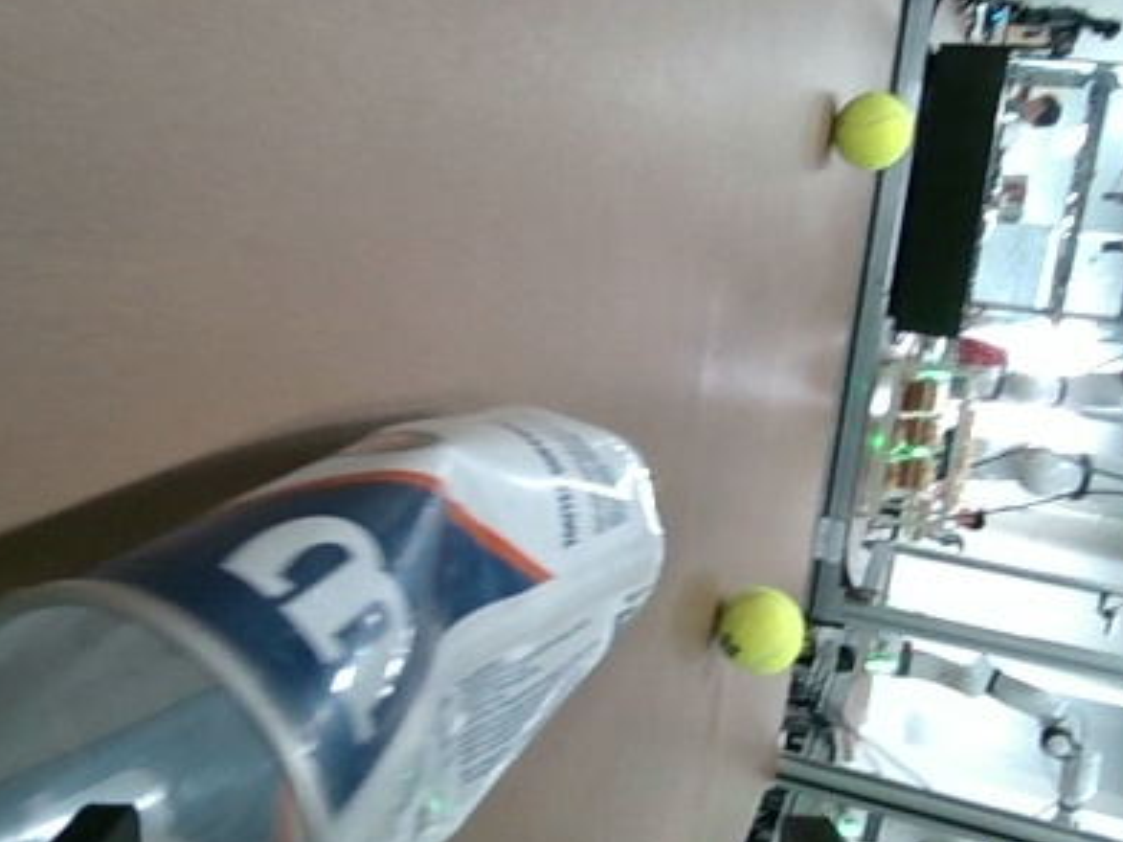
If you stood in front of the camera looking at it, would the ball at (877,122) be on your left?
Yes
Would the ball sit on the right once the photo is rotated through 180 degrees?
No
